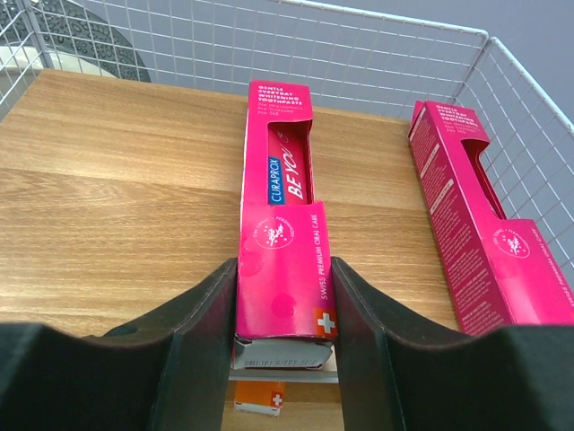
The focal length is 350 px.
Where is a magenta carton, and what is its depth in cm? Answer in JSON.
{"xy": [285, 328], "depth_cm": 11.7}
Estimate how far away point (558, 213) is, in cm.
17.1
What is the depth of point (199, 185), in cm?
19.4
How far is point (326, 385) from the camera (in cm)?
29.5
